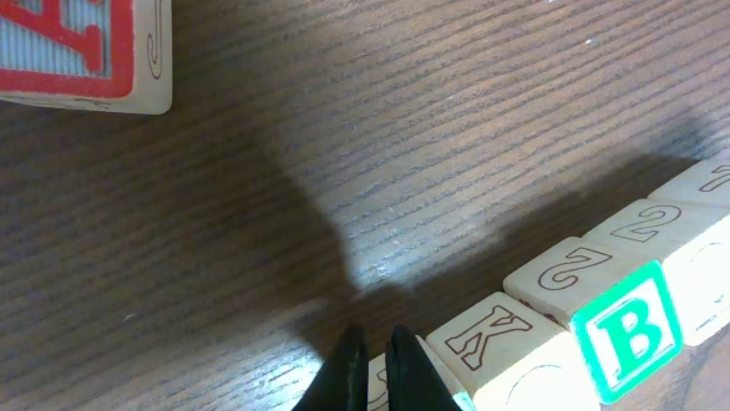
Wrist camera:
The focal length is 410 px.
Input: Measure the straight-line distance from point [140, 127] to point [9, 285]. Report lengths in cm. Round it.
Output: ~5 centimetres
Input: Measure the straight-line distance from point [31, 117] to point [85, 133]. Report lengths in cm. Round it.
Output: ~1 centimetre
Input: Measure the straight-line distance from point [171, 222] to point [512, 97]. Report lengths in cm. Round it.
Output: ~10 centimetres
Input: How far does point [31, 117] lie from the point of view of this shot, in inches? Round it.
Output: ~4 inches
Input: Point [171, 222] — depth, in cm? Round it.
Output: ~10 centimetres
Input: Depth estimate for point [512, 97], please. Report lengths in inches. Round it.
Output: ~5 inches
